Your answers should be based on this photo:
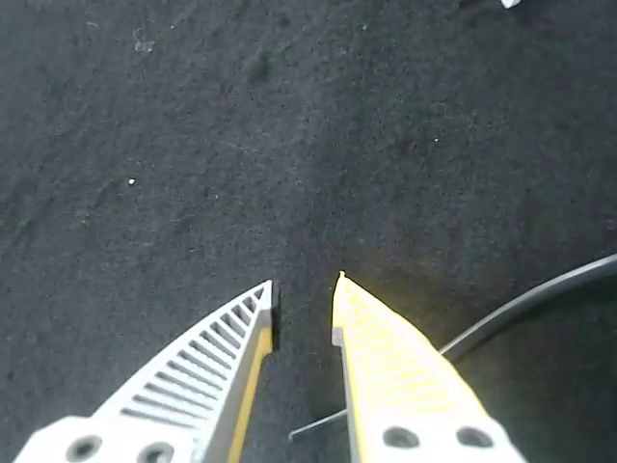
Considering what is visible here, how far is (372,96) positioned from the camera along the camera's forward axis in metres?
0.15

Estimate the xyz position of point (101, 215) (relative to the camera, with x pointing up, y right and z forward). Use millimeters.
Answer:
(4, -74, 167)

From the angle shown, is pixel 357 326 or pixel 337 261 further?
pixel 337 261

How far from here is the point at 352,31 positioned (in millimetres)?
153

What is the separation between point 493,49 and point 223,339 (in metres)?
0.12

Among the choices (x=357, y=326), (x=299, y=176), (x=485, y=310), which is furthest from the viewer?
(x=299, y=176)

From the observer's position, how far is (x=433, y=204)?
0.14 meters

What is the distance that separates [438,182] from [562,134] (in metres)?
0.04

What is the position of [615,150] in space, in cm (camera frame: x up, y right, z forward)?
(2.2, 9.2, 12.8)

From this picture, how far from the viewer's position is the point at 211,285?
15.2 centimetres

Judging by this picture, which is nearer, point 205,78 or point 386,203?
point 386,203

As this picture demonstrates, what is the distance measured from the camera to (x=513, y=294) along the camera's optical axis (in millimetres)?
129

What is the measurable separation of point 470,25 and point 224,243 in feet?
0.36

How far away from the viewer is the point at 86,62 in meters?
0.18

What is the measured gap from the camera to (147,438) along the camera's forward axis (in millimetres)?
72

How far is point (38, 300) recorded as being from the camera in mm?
168

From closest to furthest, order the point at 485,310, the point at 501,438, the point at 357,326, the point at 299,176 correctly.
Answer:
the point at 501,438
the point at 357,326
the point at 485,310
the point at 299,176

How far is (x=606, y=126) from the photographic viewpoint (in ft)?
0.42

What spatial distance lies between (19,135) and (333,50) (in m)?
0.13

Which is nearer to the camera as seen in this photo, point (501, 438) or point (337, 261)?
point (501, 438)

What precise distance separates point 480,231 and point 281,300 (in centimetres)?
6.6

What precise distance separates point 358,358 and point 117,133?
129 mm

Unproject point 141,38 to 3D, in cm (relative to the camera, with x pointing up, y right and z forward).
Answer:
(7.4, -6.2, 17.4)
